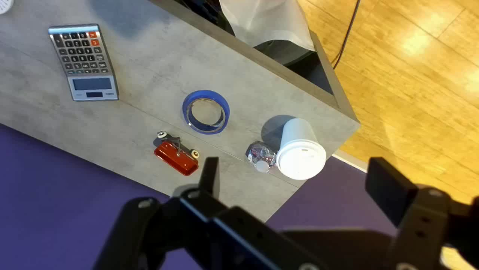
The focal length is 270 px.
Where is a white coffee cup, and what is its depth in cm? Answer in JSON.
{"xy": [301, 153], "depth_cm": 48.3}
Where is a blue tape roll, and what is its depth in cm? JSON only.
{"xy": [205, 128], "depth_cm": 60.4}
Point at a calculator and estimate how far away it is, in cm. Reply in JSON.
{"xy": [77, 39], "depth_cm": 51.7}
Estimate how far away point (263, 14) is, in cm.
92.9
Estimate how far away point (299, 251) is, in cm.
7.6
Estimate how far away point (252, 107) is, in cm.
57.5
